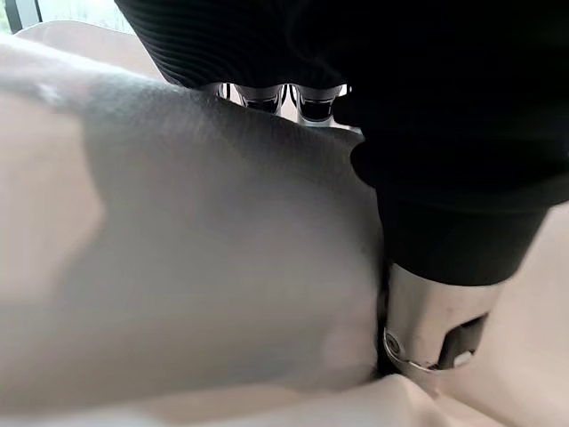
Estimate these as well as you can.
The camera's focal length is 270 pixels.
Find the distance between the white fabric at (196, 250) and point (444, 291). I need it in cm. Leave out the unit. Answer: 7.5
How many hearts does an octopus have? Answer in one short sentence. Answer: An octopus has three hearts.
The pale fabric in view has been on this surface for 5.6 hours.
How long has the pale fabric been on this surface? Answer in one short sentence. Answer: It has been there for 5.6 hours.
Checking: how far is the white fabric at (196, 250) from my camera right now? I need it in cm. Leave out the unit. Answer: 8.3
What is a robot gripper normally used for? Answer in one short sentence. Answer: It is used to grasp and move objects.
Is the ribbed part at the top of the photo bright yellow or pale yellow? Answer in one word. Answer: Black
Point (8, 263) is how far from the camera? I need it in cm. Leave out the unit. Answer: 7.2
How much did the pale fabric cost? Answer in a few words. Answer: Can't tell from the photo.
